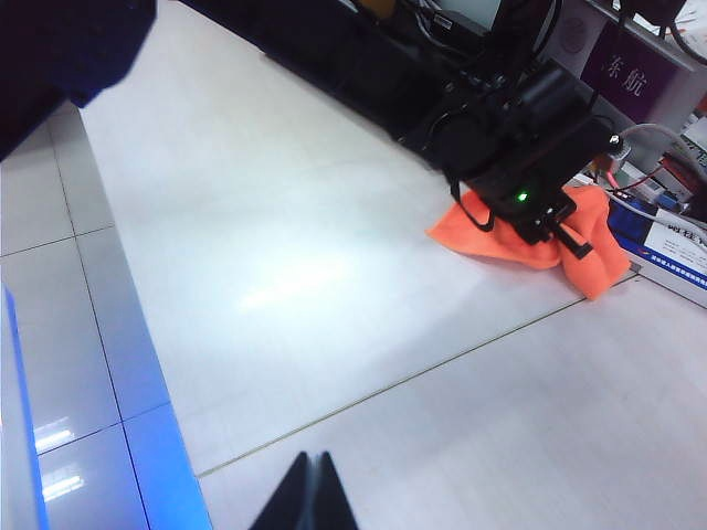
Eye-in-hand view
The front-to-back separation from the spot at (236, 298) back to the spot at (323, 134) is 17.4 centimeters.
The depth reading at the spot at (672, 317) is 52.9 centimeters.
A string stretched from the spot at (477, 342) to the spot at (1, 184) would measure 179.6 centimeters.
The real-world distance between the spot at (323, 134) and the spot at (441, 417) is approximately 40.1 centimeters.
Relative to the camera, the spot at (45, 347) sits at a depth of 132.9 centimeters.
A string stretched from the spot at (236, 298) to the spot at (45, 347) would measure 111.2 centimeters.
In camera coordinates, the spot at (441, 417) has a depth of 43.6 centimeters.
